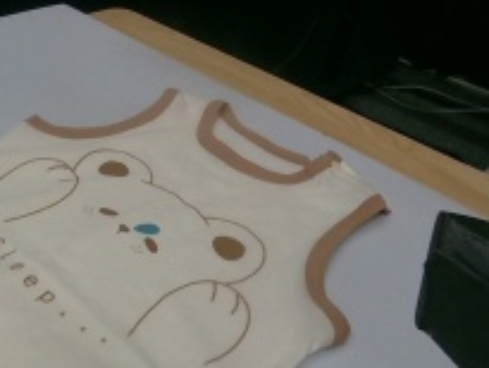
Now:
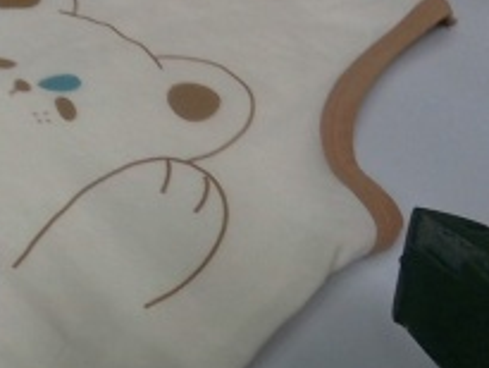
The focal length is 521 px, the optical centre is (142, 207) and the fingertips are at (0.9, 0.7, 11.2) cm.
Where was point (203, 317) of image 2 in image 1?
out of view
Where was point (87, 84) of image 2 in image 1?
[163, 231]
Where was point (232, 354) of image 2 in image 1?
out of view
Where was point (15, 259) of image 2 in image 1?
[128, 331]
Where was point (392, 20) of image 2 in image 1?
[350, 208]
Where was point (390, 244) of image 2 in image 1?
[342, 342]
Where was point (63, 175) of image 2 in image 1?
[153, 285]
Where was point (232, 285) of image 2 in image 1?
[253, 355]
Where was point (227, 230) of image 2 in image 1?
[250, 325]
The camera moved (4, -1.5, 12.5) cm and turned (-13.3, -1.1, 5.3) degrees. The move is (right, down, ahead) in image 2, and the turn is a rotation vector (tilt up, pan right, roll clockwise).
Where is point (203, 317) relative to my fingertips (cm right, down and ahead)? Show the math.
In image 1: out of view, so can't triangulate
Depth by eye ~ 14.5 cm
Right of the camera = (x - centre x) * depth / focal length = (203 - 142) * 14.5 / 521 = 1.7 cm
Down from the camera = (y - centre y) * depth / focal length = (317 - 207) * 14.5 / 521 = 3.1 cm
From the fingertips = (right, down, depth) - fingertips = (1.7, 3.1, 14.5) - (0.9, 0.7, 11.2) = (0.8, 2.4, 3.3) cm
Would the fingertips close on that exact spot? no
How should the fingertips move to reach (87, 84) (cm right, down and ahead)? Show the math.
In image 1: (163, 231)
Lens distortion: small
Without the rotation = (163, 231) rotated by (13.3, 1.1, -5.3) degrees = (170, 106)
Disparity in x = 170 - 87 = 83 px
Pixels from centre = 170 - 142 = 28 px
Depth = (focal length * move right - pixels from centre * move ahead) / disparity = (521 * 4 - 28 * 12.5) / 83 = (2084 - 350) / 83 = 1734 / 83 = 20.9 cm
Right of the camera = (x - centre x) * depth / focal length = (87 - 142) * 20.9 / 521 = -2.2 cm
Down from the camera = (y - centre y) * depth / focal length = (84 - 207) * 20.9 / 521 = -4.9 cm
From the fingertips = (right, down, depth) - fingertips = (-2.2, -4.9, 20.9) - (0.9, 0.7, 11.2) = (-3.1, -5.6, 9.7) cm
Would the fingertips close on that exact spot? no
